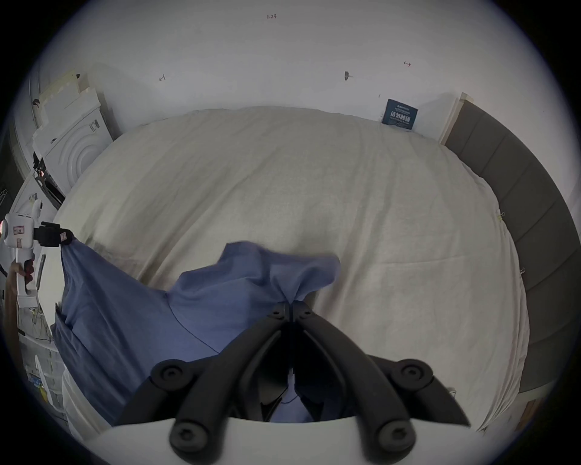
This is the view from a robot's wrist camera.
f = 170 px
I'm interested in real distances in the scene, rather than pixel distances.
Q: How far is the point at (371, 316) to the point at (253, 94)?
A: 947 mm
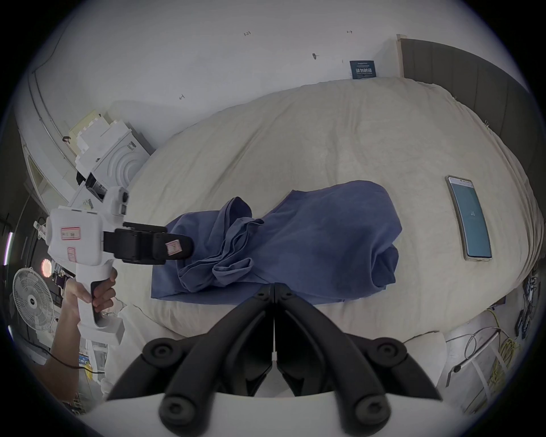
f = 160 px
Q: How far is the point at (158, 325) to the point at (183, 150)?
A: 722 mm
